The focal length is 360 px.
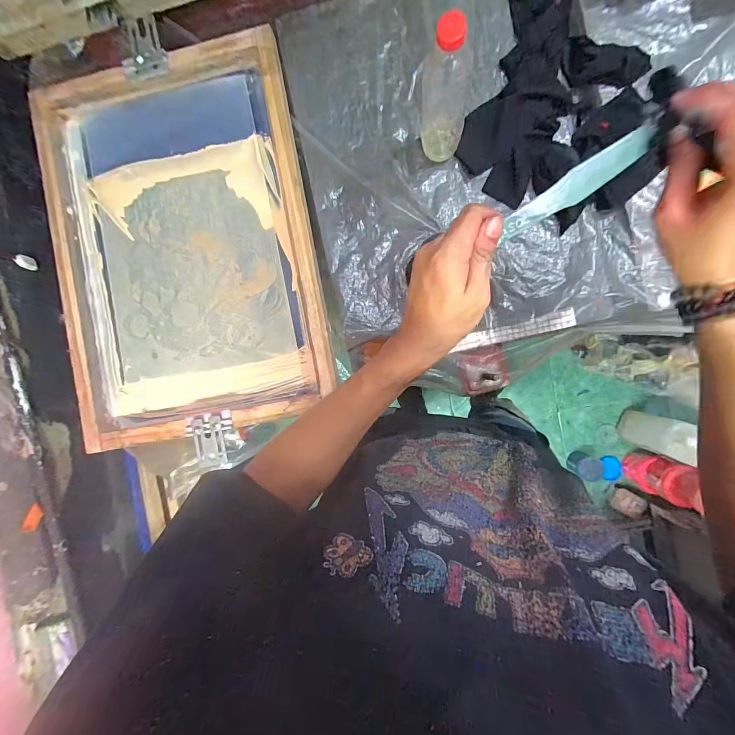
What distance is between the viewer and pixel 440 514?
25.9 centimetres

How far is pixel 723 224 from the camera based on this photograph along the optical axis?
0.842 feet

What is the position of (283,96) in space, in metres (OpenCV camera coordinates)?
(-0.144, -0.463, 0.613)

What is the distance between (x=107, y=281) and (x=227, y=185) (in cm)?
29.1

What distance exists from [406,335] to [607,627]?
230 millimetres

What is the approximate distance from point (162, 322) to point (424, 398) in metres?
1.04

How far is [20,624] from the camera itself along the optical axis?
0.88 metres

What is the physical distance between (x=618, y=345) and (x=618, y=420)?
0.63m

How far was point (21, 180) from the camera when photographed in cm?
93.3

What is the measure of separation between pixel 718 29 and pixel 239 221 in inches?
33.23

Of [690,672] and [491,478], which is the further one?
[491,478]

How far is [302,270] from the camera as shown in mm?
600

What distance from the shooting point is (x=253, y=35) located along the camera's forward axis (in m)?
0.61

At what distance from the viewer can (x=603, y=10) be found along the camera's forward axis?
59.9 cm

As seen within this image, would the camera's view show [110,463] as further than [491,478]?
Yes

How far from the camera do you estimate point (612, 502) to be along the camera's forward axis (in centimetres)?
143.8

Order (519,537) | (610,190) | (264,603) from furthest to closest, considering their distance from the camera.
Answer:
1. (610,190)
2. (264,603)
3. (519,537)

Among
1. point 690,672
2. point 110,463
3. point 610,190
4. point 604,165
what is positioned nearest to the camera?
point 690,672

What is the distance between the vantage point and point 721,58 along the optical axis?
0.58m

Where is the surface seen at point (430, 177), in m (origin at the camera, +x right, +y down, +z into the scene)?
(0.110, -0.329, 0.622)

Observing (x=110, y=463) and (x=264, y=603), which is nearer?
(x=264, y=603)

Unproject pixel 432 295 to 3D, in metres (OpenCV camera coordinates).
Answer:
(0.053, -0.059, 0.293)

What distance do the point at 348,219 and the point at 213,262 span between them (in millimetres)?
256
